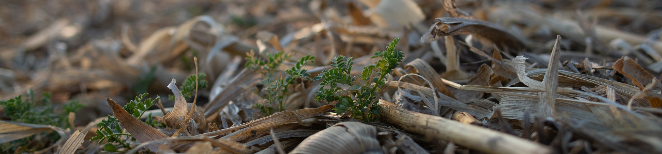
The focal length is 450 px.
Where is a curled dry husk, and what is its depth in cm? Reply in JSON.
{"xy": [473, 30], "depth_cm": 53.9}
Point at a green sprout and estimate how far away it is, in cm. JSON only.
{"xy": [358, 84], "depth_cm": 41.0}
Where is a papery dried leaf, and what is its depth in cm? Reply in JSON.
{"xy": [274, 122], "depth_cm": 42.6}
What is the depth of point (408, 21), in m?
0.677
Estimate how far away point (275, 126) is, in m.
0.427
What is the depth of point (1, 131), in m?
0.494
